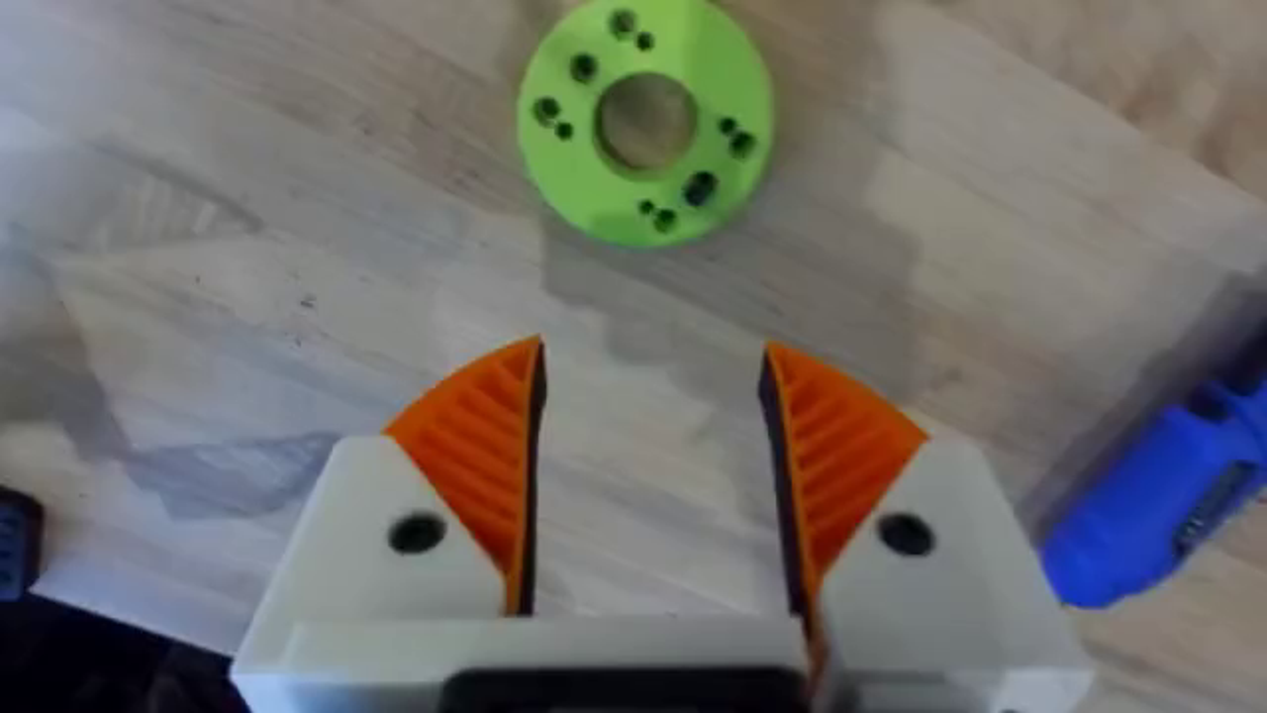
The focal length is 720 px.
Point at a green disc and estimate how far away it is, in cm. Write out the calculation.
Location: (622, 38)
Opposite edges: (519, 123), (773, 123)
Size in the image = 773 - 519 = 254 px
True size ≈ 8.8 cm
Distance from the camera = focal length * true size / size in the image = 720 * 8.8 / 254 = 24.9 cm
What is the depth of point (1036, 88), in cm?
26.0
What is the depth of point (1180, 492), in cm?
29.8
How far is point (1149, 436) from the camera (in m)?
0.31
